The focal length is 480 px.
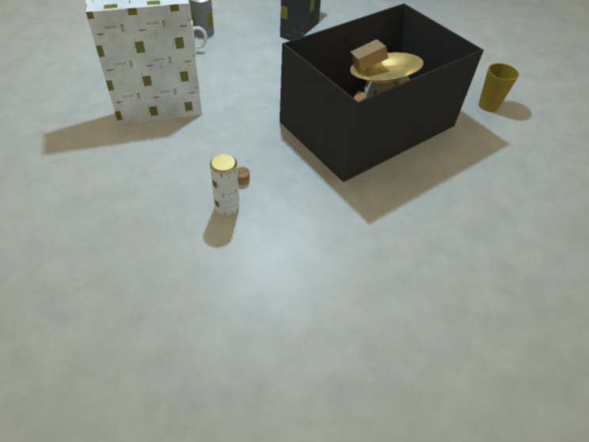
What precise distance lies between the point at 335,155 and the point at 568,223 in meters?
0.534

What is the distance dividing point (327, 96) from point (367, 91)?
0.281 metres

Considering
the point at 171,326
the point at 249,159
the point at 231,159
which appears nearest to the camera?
the point at 171,326

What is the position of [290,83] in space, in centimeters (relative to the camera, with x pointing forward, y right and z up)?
(109.8, -0.8, 31.9)

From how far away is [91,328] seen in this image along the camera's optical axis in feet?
2.735

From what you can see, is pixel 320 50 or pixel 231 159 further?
pixel 320 50

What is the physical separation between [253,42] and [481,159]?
2.527 feet

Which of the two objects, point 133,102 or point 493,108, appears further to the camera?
point 493,108

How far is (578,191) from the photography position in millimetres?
1116

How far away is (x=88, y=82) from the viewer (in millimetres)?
1293

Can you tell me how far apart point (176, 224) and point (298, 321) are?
33.3cm

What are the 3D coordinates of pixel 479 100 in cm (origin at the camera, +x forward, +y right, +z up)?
(130.6, 50.8, 33.1)

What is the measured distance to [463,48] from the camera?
111.9 centimetres

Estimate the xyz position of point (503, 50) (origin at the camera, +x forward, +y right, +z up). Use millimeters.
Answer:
(1509, 664, 541)

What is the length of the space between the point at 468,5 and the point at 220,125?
1093mm

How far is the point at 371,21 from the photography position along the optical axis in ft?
3.862

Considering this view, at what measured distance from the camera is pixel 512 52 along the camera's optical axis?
150.6cm

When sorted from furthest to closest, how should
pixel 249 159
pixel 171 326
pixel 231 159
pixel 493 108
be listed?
pixel 493 108 → pixel 249 159 → pixel 231 159 → pixel 171 326

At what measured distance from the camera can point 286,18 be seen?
1.435m

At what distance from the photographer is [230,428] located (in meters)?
0.740

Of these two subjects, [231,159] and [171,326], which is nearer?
[171,326]

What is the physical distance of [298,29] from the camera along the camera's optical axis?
1.454 metres

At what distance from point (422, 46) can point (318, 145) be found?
0.396m
